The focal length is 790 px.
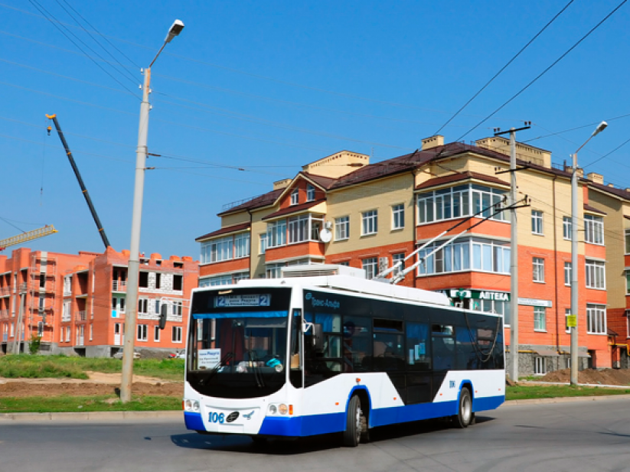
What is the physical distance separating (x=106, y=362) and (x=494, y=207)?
25.8 metres

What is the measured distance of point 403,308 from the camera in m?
16.0

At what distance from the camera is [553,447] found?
14.2 metres

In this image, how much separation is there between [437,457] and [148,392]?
15.1 metres

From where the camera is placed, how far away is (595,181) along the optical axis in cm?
6917

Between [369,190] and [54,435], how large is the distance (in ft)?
128

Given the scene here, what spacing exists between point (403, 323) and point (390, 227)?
33990 mm

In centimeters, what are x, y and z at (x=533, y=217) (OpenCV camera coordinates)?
(1332, -112, 4843)

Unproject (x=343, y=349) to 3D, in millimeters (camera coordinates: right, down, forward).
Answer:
(490, 1975, 13729)

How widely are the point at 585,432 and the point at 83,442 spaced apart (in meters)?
10.7

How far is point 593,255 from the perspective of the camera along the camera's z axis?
5277 centimetres

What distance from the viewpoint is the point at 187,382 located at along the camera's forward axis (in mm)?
13139

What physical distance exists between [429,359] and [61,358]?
45795 millimetres

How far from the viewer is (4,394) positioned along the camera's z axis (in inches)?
961

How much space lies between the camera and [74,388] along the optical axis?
87.0 ft

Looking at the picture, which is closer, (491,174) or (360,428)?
(360,428)

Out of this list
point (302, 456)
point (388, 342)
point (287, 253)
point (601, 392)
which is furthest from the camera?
point (287, 253)

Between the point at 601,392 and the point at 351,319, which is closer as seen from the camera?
the point at 351,319

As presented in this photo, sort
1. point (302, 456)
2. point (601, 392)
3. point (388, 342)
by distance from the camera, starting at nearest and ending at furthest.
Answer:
1. point (302, 456)
2. point (388, 342)
3. point (601, 392)

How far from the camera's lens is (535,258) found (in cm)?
4781

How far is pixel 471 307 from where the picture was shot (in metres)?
39.7

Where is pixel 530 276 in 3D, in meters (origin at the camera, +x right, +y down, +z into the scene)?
(12.76, 2.40, 46.90)
